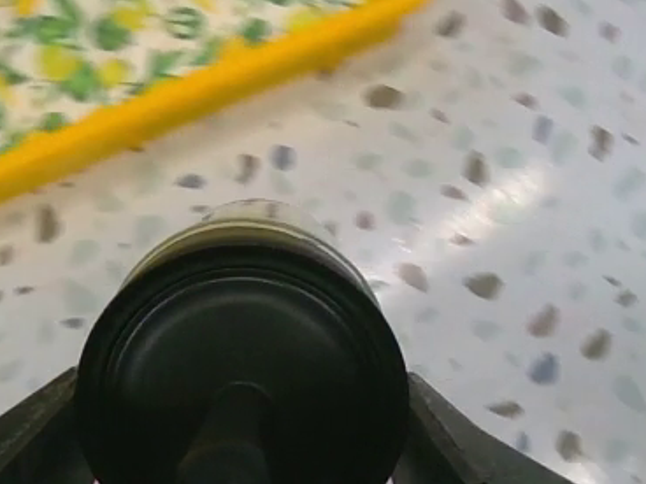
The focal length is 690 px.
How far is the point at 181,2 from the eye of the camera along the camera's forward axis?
0.402 m

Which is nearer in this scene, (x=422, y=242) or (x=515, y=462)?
(x=515, y=462)

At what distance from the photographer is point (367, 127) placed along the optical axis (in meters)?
0.417

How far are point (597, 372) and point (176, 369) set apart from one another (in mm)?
319

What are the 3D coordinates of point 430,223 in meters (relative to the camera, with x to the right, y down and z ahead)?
(0.062, -0.010, 0.402)

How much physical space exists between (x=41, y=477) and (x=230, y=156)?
0.326 meters

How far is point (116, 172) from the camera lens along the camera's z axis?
16.35 inches

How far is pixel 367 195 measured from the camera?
1.336 ft

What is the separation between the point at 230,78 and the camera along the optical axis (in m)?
0.362

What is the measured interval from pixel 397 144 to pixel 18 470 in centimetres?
34.4

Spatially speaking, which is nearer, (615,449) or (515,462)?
(515,462)

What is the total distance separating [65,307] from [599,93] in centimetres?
34.1

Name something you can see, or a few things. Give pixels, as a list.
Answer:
- clear squat bottle [237,407]

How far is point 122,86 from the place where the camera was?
0.401 metres

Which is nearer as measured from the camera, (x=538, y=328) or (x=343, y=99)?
(x=538, y=328)

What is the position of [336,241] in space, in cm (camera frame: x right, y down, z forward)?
(0.7, 0.0, 40.2)

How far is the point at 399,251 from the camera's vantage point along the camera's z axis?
1.310 ft

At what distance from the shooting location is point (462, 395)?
380 mm
